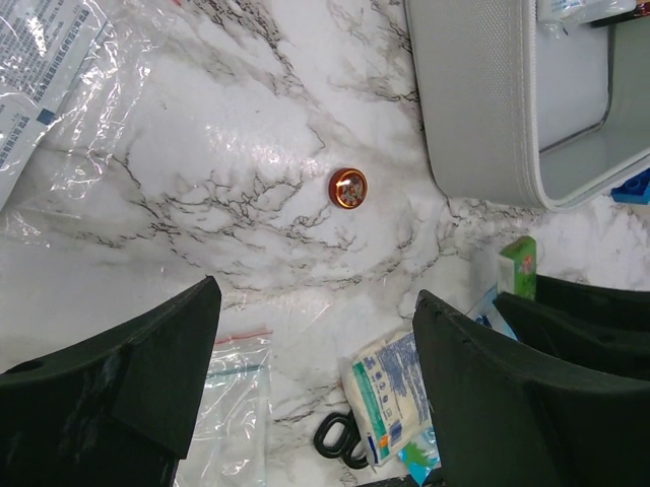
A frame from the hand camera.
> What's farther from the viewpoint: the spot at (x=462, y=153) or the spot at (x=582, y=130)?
The spot at (x=582, y=130).
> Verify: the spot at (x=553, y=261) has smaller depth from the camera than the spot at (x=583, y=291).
Nope.
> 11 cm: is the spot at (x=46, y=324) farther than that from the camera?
Yep.
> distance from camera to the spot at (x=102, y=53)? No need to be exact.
17 cm.
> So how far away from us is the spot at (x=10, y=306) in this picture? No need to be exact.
18 cm.
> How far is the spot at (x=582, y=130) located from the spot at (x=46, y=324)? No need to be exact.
44 cm.
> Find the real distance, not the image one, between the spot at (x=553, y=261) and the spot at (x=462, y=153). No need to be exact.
23 cm.
